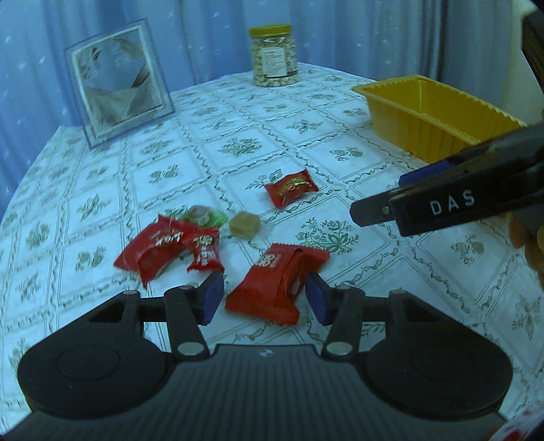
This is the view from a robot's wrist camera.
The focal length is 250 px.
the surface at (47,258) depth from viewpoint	207 millimetres
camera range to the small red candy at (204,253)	177 millimetres
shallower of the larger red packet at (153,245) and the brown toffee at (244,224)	the larger red packet
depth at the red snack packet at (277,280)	142 millimetres
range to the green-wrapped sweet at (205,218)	212 millimetres
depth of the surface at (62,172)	344 millimetres
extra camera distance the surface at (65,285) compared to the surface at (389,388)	139 millimetres
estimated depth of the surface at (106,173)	311 millimetres
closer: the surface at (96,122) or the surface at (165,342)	the surface at (165,342)
